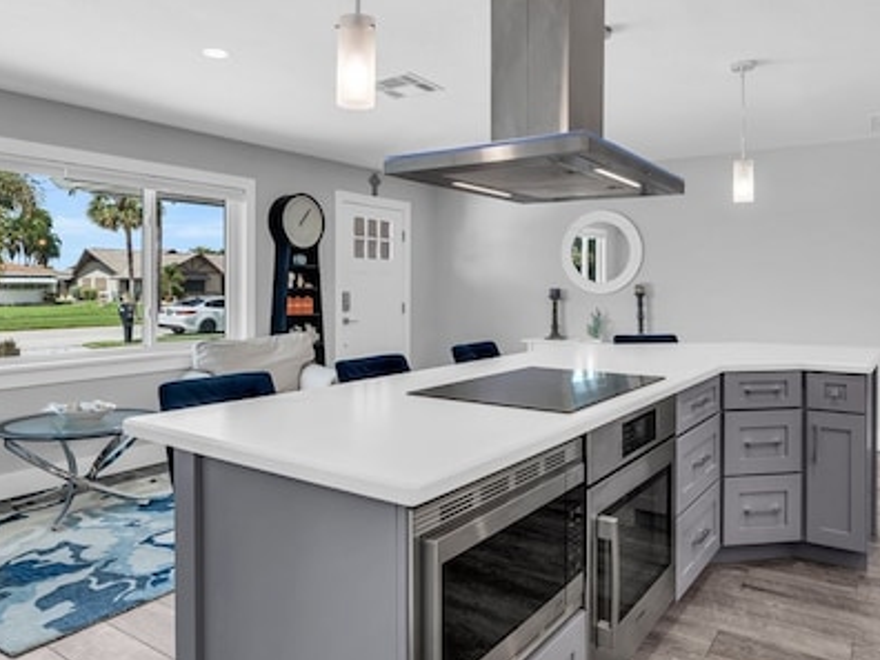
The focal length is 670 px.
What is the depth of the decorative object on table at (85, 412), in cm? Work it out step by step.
Opposite edges: (46, 410), (116, 406)
True span ~ 35.0 cm
Span in pixels = sqrt((116 - 46)**2 + (410 - 406)**2) = 70 px
Depth = focal length * true span / span in pixels = 670 * 35.0 / 70 = 335.0 cm
